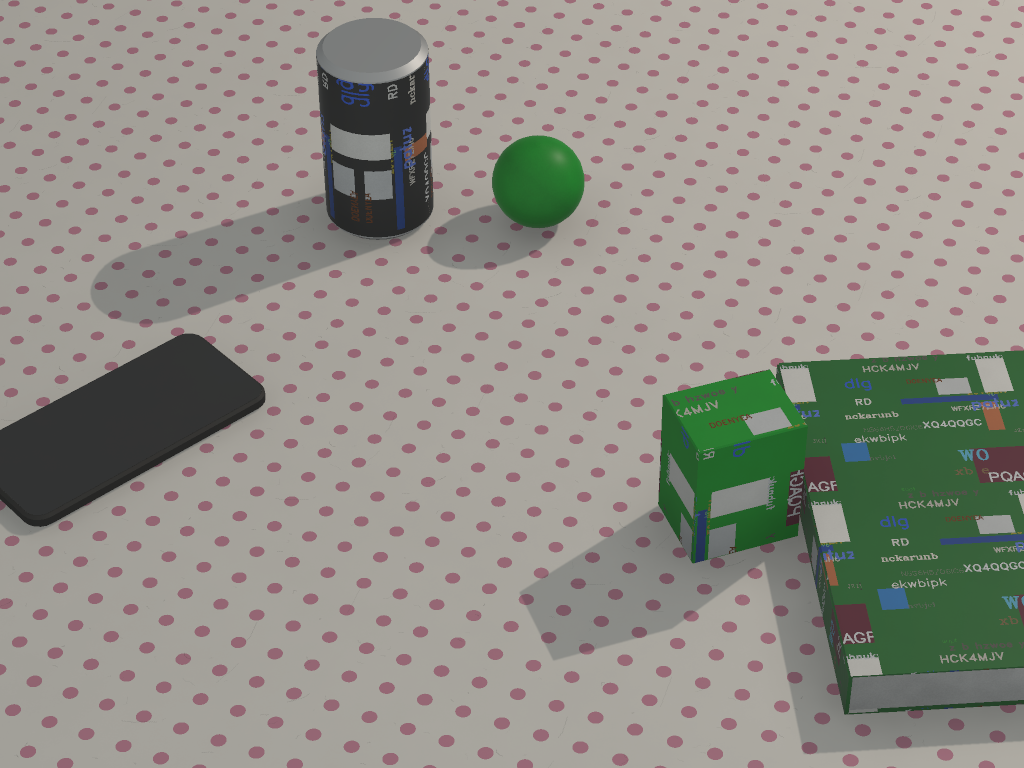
**Find the depth of the box @ <731, 465>.**
approximately 4.3 feet

**Pick the nearer of the point at <1003, 691> and the ball @ <538, 181>.**
the point at <1003, 691>

**From this vantage point, how far off is the point at <49, 519>?**
approximately 4.5 feet

**What's the camera's distance to the point at <831, 369>?**
approximately 4.7 feet

**camera to the can @ <376, 127> distance pls**
approximately 4.9 feet

**Estimate depth: the point at <540, 138>.**
approximately 5.1 feet

